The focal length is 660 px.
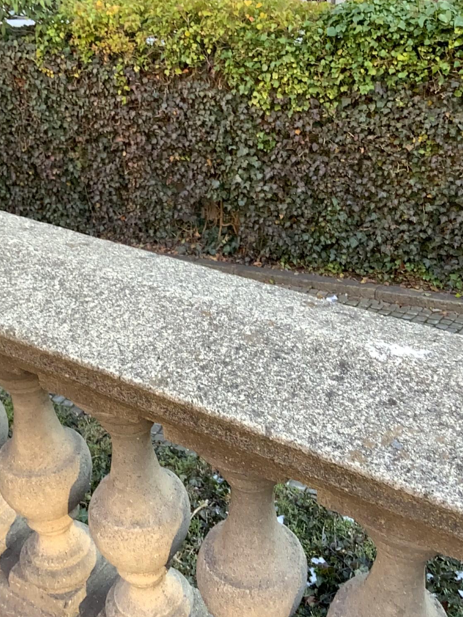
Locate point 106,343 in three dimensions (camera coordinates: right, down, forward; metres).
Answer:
(-0.17, 0.05, 0.91)

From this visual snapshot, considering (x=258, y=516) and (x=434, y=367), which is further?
(x=258, y=516)

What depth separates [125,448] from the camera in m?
1.20

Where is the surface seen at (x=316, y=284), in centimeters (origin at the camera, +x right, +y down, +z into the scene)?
(14, -4, 110)

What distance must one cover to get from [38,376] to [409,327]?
2.01ft

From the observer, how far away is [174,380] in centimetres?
84

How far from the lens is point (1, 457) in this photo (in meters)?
1.37

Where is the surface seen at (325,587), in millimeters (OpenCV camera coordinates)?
(400, 1180, 2778)

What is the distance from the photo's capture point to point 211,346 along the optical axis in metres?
0.89

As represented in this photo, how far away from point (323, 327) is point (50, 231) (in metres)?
0.57

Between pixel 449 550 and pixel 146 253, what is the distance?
67cm

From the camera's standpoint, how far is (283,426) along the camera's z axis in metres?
0.77

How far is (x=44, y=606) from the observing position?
151cm

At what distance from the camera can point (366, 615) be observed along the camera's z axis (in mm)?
1018

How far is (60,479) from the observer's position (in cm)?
135

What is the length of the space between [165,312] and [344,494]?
1.18 feet

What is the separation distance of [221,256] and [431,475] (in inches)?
24.6

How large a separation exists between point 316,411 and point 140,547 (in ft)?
2.03

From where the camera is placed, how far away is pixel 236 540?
1.12 meters
